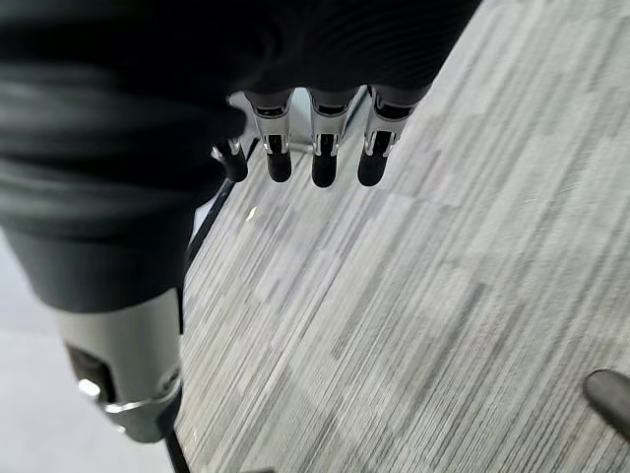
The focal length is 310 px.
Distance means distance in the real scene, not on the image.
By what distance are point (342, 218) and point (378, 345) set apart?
0.37 metres

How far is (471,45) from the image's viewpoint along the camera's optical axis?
826 millimetres

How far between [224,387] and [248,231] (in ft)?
1.82

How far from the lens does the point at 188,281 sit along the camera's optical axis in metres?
1.40

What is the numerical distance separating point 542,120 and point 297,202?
0.66 meters

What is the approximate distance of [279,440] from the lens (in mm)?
777

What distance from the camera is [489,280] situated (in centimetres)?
58.7

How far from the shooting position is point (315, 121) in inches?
5.42

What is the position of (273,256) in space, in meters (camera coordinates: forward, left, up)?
(1.042, 0.090, -0.017)

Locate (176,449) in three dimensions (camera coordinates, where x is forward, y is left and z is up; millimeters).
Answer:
(1008, 397, -640)

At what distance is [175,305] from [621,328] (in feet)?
2.06

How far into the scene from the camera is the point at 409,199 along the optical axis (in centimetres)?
77.0

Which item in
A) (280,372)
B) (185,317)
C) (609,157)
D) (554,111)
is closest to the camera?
(609,157)

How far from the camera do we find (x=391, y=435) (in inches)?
23.69

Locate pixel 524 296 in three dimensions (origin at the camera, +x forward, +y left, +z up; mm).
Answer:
(543, -391, -77)

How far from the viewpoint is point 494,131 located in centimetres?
69.5

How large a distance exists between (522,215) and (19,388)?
139.8cm

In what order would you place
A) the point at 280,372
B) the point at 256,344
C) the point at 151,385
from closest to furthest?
the point at 151,385 → the point at 280,372 → the point at 256,344

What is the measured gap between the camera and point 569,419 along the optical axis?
1.454 ft

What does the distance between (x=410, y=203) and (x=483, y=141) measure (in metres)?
0.20

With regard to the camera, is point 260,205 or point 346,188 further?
point 260,205

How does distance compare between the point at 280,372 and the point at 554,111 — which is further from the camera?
the point at 280,372
